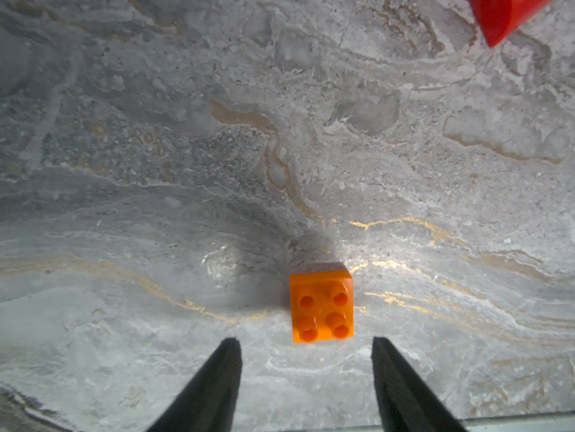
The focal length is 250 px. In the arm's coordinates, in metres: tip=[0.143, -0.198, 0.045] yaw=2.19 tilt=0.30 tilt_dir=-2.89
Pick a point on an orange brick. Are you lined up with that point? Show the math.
Orange brick: pixel (321, 292)
Going straight down, the gripper lands at: (301, 311)
Offset right in the picture ≈ 0.010 m
Offset up in the picture ≈ 0.007 m
Picture right, in the arm's axes = (cos(yaw), sin(yaw)) = (cos(2.19), sin(2.19)) = (-0.580, 0.814)
Picture up, in the arm's axes = (-sin(yaw), cos(yaw)) = (-0.814, -0.580)
Move = offset right · picture right + offset up · picture up = 0.010 · (-0.580, 0.814) + 0.007 · (-0.814, -0.580) = (-0.011, 0.004) m
New position = tip + move = (0.143, -0.198) + (-0.011, 0.004) = (0.132, -0.194) m
Distance to move = √((-0.011)² + 0.004²) = 0.012 m
Lined up (within 0.02 m)? 0.012 < 0.02, so yes
